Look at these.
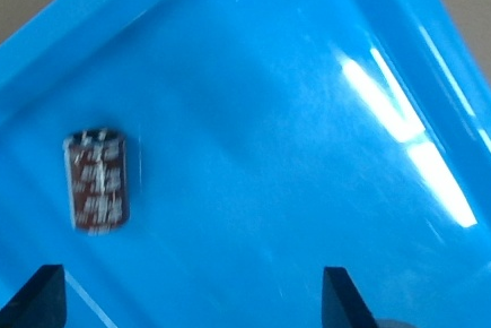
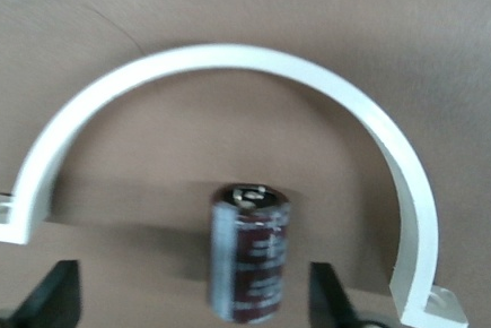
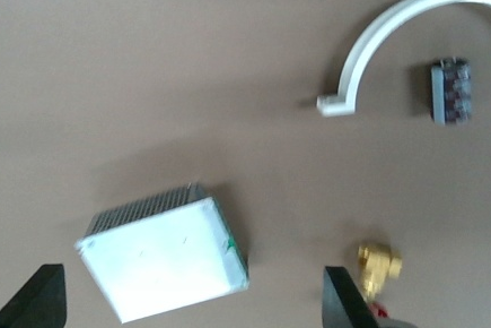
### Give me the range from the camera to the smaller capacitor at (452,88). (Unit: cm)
Around 34.5 centimetres.

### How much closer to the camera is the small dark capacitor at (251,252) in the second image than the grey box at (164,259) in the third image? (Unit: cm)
22.9 centimetres.

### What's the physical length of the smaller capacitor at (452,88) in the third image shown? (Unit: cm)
Around 5.3 centimetres.

